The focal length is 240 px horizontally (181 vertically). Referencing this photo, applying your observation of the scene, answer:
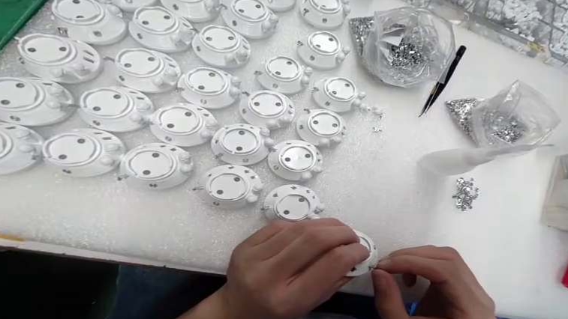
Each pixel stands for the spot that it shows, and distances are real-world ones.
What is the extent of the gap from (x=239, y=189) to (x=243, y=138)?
50mm

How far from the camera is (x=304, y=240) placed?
0.418 feet

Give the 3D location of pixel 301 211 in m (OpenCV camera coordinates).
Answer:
(0.013, 0.052, 0.176)

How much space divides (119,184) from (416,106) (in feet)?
0.88

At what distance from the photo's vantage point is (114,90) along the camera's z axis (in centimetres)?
19.6

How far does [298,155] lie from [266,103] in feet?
0.20

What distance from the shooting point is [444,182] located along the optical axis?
205mm

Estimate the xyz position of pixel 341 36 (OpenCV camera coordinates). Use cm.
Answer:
(5.7, -15.9, 24.0)

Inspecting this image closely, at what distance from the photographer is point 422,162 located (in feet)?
0.68

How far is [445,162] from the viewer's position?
0.18 meters

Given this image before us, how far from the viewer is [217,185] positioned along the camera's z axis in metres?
0.18

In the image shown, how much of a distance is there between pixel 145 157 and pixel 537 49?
442 millimetres

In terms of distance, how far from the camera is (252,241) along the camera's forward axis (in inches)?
6.25

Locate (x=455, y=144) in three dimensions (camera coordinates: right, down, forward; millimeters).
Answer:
(174, -21, 217)

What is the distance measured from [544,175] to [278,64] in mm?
315

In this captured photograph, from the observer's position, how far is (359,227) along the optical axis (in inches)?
7.52

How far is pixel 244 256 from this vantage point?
15.1 centimetres

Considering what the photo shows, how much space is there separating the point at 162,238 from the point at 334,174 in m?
0.14
